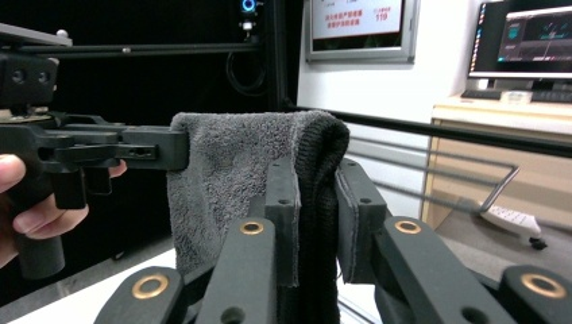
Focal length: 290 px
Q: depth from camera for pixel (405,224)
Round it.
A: Around 7 centimeters.
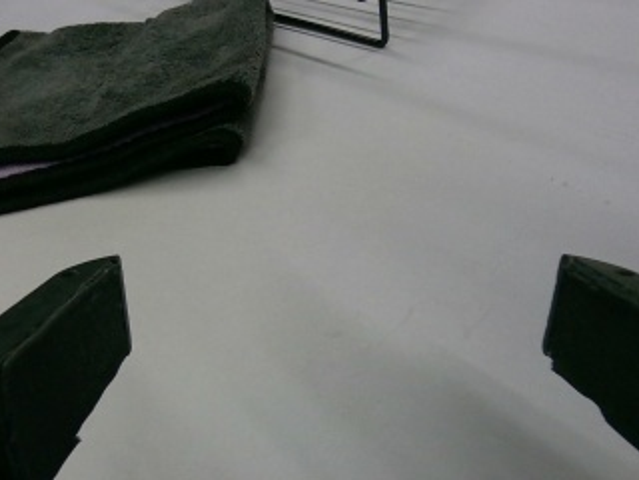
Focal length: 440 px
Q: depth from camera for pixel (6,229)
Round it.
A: Around 21 centimeters.
